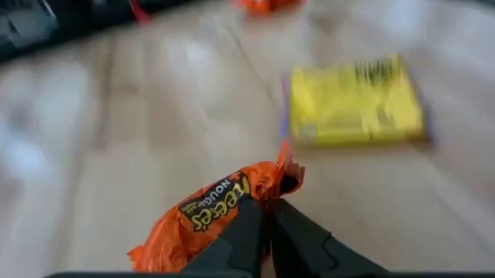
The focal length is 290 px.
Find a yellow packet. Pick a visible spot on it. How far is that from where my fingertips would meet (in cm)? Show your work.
Where the fingertips would meet: at (266, 211), depth ≈ 11.0 cm
Yellow packet: at (354, 101), depth ≈ 16.7 cm
Ahead = object depth − fingertip depth = 16.7 − 11.0 = 5.7 cm
Right of the fingertips ≈ 5.6 cm
Down from the fingertips ≈ -5.3 cm
Distance = √(ahead² + right² + down²) = √(5.7² + 5.6² + (-5.3)²) = 9.6 cm
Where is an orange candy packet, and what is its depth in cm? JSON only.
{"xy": [210, 217], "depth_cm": 10.8}
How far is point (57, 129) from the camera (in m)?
0.24
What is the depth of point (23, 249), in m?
0.15
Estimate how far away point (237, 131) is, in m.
0.18
